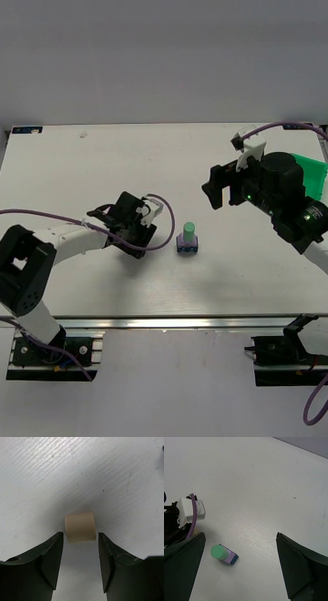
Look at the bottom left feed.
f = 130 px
> Distance between end-effector fingertips and the cream block @ (x=80, y=527)?
~2.1 cm
